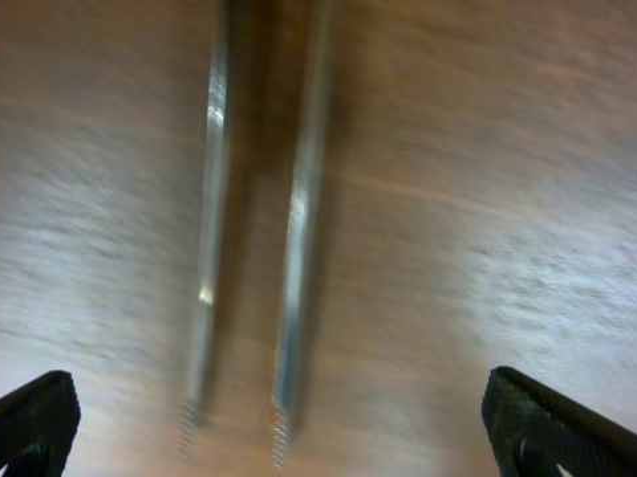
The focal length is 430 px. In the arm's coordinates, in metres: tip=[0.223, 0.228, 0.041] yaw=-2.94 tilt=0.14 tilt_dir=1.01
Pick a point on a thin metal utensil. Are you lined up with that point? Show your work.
Thin metal utensil: at (316, 85)
Spot straight below the gripper: (298, 258)
Error right in the picture ≈ 0.003 m
Error up in the picture ≈ 0.054 m
Picture right, in the arm's axes = (cos(yaw), sin(yaw)) = (cos(-2.94), sin(-2.94)) = (-0.980, -0.200)
Picture up, in the arm's axes = (-sin(yaw), cos(yaw)) = (0.200, -0.980)
Move = error right · picture right + error up · picture up = 0.003 · (-0.980, -0.200) + 0.054 · (0.200, -0.980) = (0.008, -0.054) m
Target = tip + move = (0.223, 0.228) + (0.008, -0.054) = (0.231, 0.174) m
Distance to move = √(0.008² + (-0.054)²) = 0.055 m
Lined up (within 0.02 m)? 0.055 ≥ 0.02, so no
